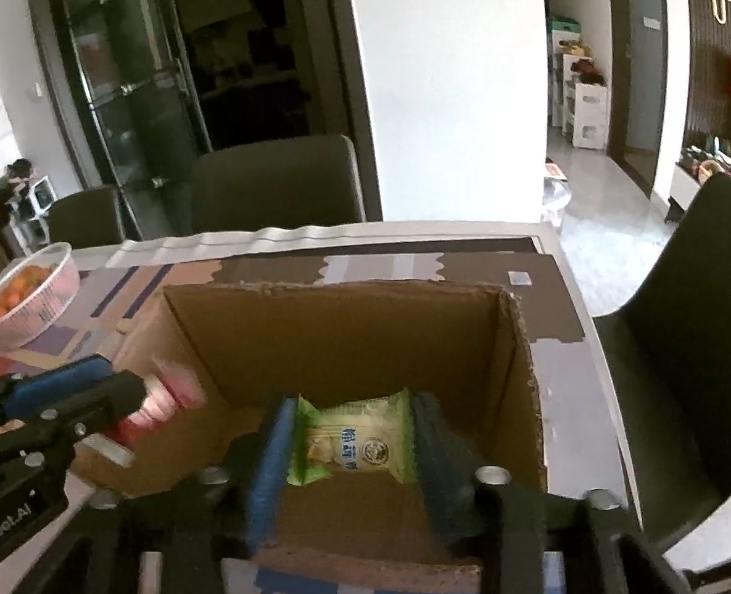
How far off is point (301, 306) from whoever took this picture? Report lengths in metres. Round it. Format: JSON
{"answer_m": 0.23}

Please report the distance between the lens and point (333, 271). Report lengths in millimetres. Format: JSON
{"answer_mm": 500}

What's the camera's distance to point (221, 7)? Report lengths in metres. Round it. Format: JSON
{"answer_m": 1.12}

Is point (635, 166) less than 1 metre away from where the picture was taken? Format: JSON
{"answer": false}

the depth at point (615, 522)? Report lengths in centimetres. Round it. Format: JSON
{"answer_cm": 5}

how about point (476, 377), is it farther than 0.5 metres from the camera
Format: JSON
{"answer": false}

